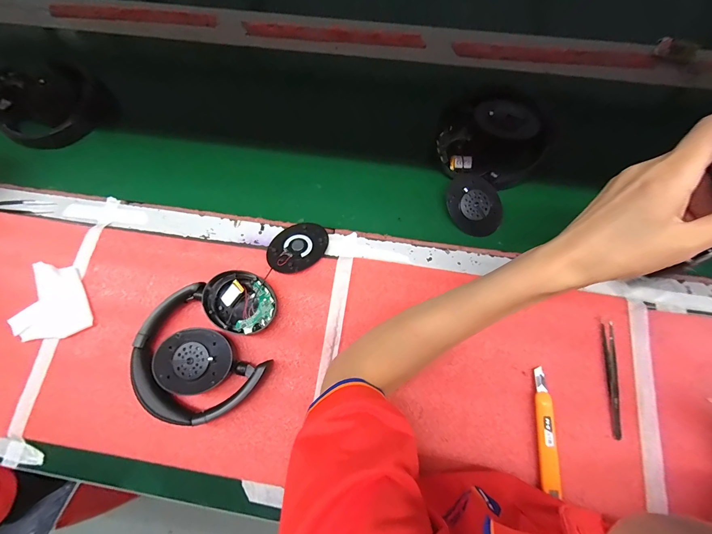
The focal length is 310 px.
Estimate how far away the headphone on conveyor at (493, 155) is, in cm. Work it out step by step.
Opposite edges: (485, 93), (485, 236)
Real span across the view ≈ 20.5 cm
Span in pixels = 236 - 93 = 143 px
Distance = focal length * real span / span in pixels = 310 * 20.5 / 143 = 44.4 cm
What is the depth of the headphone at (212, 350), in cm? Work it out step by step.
Opposite edges: (130, 375), (328, 241)
Real span across the view ≈ 29.3 cm
Span in pixels = sqrt((328 - 130)^2 + (375 - 241)^2) = 239 px
Distance = focal length * real span / span in pixels = 310 * 29.3 / 239 = 38.0 cm
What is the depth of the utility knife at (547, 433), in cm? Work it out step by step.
Opposite edges: (538, 366), (552, 495)
Real span across the view ≈ 14.3 cm
Span in pixels = sqrt((552 - 538)^2 + (495 - 366)^2) = 130 px
Distance = focal length * real span / span in pixels = 310 * 14.3 / 130 = 34.1 cm
